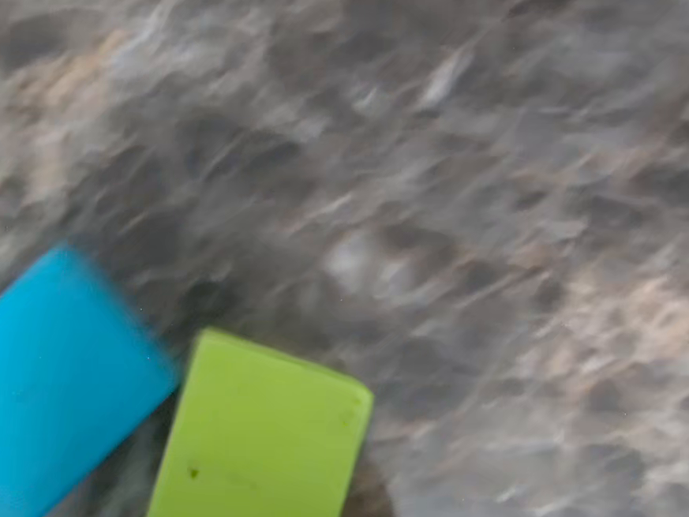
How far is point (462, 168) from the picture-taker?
0.365 ft

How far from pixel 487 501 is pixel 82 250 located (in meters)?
0.09

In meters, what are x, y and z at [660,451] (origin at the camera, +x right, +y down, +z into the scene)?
(0.060, 0.035, 0.118)

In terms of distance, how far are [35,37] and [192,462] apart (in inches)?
3.09

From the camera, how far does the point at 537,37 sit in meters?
0.12

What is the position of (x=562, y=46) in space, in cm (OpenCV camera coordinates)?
(4.2, -3.9, 11.7)

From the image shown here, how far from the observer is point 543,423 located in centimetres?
11.3

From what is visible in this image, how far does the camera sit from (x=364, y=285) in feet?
0.35

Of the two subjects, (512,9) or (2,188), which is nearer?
(2,188)

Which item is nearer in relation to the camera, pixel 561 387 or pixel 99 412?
pixel 99 412

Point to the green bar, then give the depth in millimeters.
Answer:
(245, 500), 82 millimeters

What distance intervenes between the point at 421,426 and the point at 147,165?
7.0 centimetres

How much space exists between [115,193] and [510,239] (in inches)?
3.04

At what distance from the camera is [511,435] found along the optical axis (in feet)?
0.36

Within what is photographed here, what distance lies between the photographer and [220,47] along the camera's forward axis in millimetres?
101

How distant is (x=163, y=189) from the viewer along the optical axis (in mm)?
97

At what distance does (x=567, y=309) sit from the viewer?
0.12 meters
